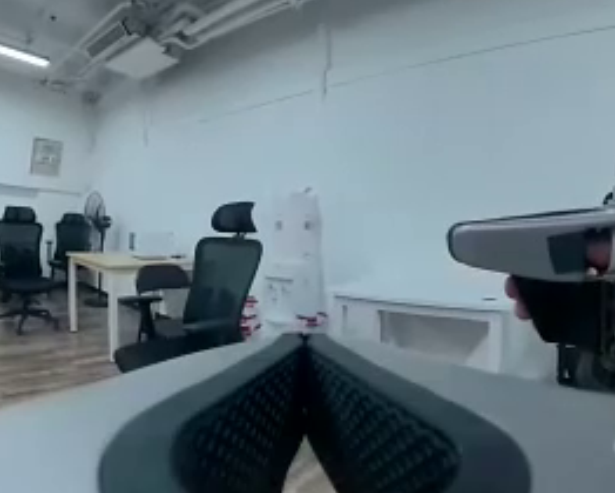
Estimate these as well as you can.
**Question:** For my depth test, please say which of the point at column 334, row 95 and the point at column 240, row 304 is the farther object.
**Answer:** point at column 334, row 95

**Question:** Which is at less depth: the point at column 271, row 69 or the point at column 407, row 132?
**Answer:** point at column 407, row 132

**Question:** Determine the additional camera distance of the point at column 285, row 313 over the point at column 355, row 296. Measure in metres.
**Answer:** 0.61

